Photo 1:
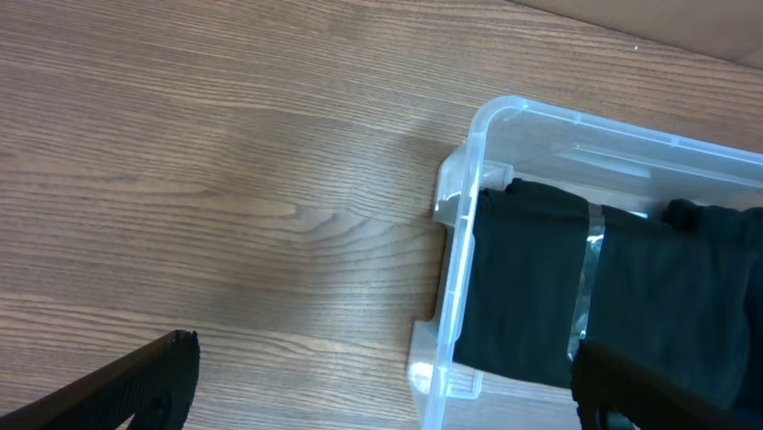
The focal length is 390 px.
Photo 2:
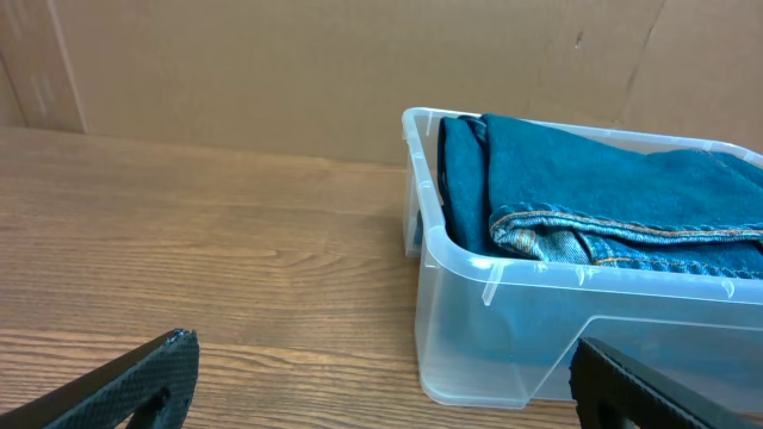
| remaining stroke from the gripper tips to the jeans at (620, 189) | 20 centimetres |
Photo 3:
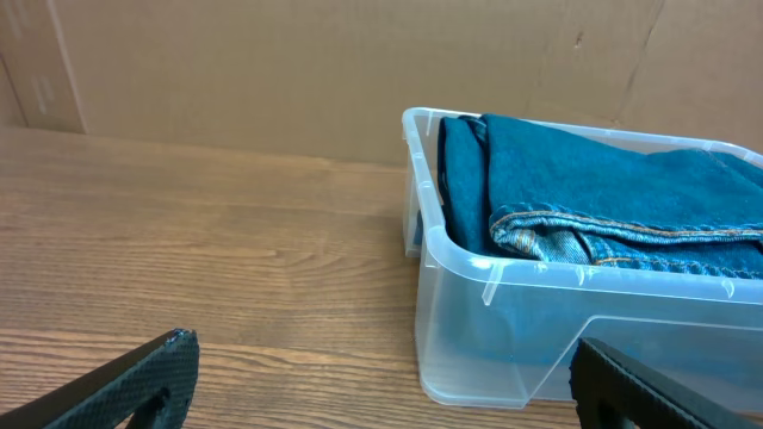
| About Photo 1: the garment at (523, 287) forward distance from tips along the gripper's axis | 19 centimetres |
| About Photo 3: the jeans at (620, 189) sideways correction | right by 18 centimetres |
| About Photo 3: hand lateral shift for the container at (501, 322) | right by 6 centimetres |
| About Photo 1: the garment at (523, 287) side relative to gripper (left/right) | right |
